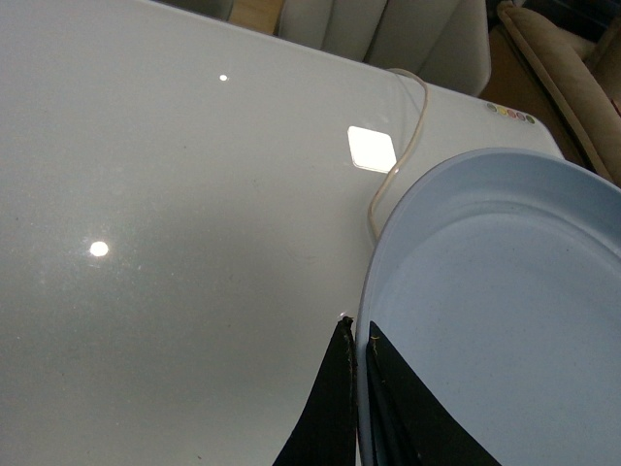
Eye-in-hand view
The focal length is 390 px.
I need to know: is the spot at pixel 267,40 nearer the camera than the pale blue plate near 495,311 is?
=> No
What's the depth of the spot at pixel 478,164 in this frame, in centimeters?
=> The camera is 13.9 cm from the spot at pixel 478,164.
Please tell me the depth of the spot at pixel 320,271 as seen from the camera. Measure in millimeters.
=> That's 421 mm.
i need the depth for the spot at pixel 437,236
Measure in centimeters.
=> 14.2 cm or so.
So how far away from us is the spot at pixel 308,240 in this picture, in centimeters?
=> I'd estimate 43.7 cm.
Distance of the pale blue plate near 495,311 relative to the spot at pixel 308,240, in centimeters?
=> Just about 30.8 cm.
